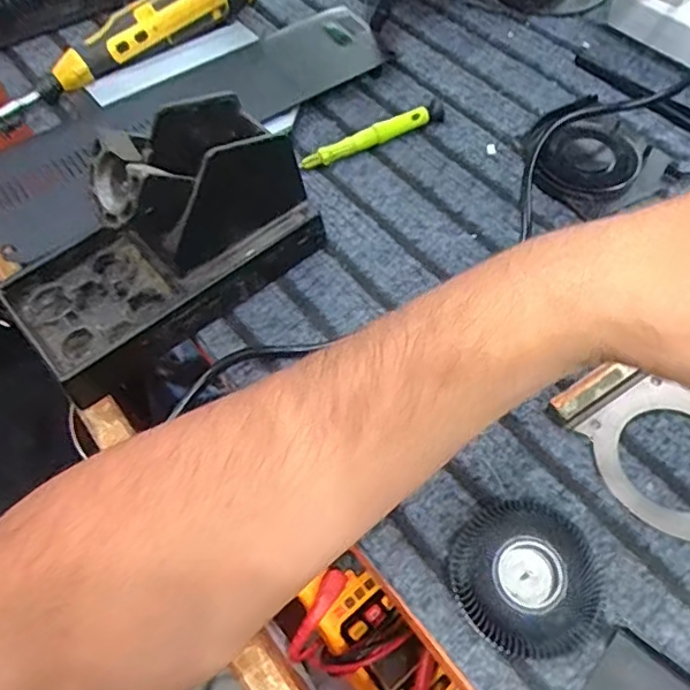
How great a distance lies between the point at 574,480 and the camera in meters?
0.28

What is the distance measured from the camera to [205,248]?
324mm

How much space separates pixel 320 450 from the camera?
203mm

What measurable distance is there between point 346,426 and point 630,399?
0.556ft

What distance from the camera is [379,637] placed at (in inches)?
13.44

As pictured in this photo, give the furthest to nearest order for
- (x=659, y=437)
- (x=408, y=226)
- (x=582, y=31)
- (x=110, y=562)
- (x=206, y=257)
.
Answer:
(x=582, y=31) → (x=408, y=226) → (x=206, y=257) → (x=659, y=437) → (x=110, y=562)

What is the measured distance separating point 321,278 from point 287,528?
17.6 cm

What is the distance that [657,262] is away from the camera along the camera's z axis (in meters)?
0.17

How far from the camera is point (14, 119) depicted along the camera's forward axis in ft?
1.46

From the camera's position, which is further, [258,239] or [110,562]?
[258,239]

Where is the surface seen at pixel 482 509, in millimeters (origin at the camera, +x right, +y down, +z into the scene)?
(60, 72, 277)

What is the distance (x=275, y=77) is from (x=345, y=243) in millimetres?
145

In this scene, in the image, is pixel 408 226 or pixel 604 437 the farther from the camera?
pixel 408 226

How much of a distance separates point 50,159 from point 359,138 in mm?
189

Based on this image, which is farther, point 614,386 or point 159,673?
point 614,386

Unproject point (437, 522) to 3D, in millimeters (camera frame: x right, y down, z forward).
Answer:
(40, 77, 278)

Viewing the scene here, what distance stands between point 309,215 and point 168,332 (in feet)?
0.32

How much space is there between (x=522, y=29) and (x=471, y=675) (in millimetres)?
439

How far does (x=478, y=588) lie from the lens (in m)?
0.26

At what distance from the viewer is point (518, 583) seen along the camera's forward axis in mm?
257

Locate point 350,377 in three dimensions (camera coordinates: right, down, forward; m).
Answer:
(0.002, 0.010, 0.203)

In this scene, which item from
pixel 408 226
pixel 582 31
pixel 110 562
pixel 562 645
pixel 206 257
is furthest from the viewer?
pixel 582 31

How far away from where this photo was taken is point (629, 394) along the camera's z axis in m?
0.30
